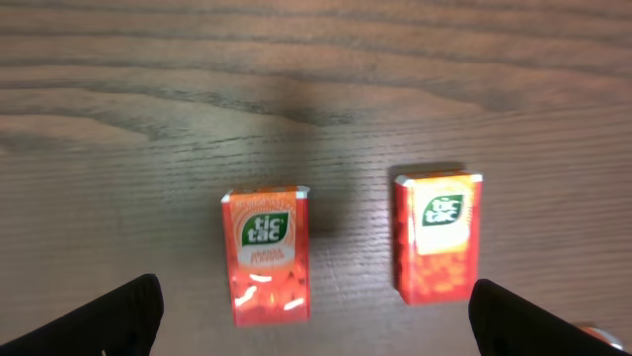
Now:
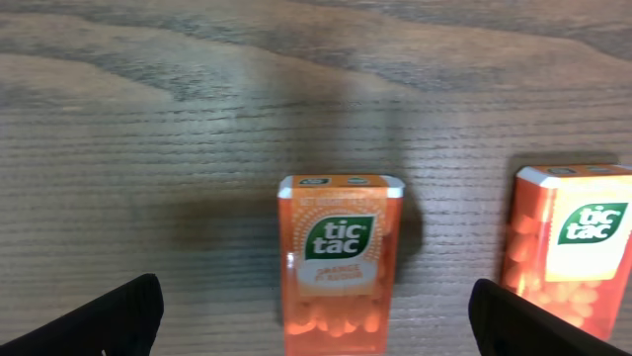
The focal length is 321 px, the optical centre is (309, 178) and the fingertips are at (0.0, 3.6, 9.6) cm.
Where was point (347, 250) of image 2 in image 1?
[271, 238]
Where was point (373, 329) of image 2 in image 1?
[298, 298]
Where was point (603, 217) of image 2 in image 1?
[449, 205]
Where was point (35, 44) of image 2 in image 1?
[53, 108]
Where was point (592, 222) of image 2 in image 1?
[443, 210]
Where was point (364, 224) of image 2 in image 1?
[282, 218]
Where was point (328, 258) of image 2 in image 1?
[259, 244]
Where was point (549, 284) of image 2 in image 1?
[424, 258]
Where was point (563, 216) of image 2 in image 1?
[421, 206]
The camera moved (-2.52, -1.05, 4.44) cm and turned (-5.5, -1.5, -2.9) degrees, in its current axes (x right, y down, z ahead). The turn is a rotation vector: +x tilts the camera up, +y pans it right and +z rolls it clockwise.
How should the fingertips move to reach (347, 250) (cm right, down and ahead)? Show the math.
Match in image 1: (271, 238)
Lens distortion: small
Corrected for the turn = (271, 238) rotated by (5.5, 1.5, 2.9) degrees = (278, 205)
Shift in x = 278 - 347 = -69 px
Pixels from centre = 278 - 309 = -31 px
Depth = (focal length * move right - pixels from centre * move ahead) / shift = (321 * (-2.52) - (-31) * 4.44) / (-69) = (-808.92 - (-137.64)) / (-69) = -671.28 / (-69) = 9.7 cm
Right of the camera = (x - centre x) * depth / focal length = (347 - 309) * 9.7 / 321 = 1.1 cm
Down from the camera = (y - centre y) * depth / focal length = (250 - 178) * 9.7 / 321 = 2.2 cm
Offset = (right, down, depth) - fingertips = (1.1, 2.2, 9.7) - (0.0, 3.6, 9.6) = (1.1, -1.4, 0.1) cm
Between the fingers? maybe
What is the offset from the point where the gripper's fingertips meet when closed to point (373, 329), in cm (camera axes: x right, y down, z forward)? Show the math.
Match in image 1: (298, 298)
Lens distortion: small
Corrected for the turn = (298, 298) rotated by (5.5, 1.5, 2.9) degrees = (302, 263)
Shift in x = 302 - 373 = -71 px
Pixels from centre = 302 - 309 = -7 px
Depth = (focal length * move right - pixels from centre * move ahead) / shift = (321 * (-2.52) - (-7) * 4.44) / (-71) = (-808.92 - (-31.08)) / (-71) = -777.84 / (-71) = 11.0 cm
Right of the camera = (x - centre x) * depth / focal length = (373 - 309) * 11.0 / 321 = 2.2 cm
Down from the camera = (y - centre y) * depth / focal length = (329 - 178) * 11.0 / 321 = 5.2 cm
Offset = (right, down, depth) - fingertips = (2.2, 5.2, 11.0) - (0.0, 3.6, 9.6) = (2.2, 1.6, 1.4) cm
Between the fingers? no
